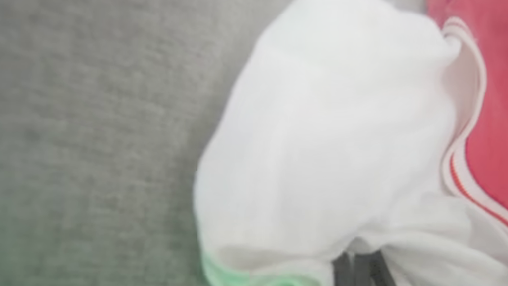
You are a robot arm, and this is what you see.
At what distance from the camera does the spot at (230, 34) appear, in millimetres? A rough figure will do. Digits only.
100
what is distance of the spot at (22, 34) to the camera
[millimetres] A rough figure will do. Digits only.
78
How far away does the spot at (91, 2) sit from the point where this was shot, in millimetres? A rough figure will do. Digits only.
85
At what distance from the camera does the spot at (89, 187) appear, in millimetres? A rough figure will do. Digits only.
76
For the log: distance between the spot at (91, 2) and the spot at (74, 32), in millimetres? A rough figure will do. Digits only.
7
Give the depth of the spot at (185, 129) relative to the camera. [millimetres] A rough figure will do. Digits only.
89
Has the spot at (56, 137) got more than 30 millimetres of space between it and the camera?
Yes.
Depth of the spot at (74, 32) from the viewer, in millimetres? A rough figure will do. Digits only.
82
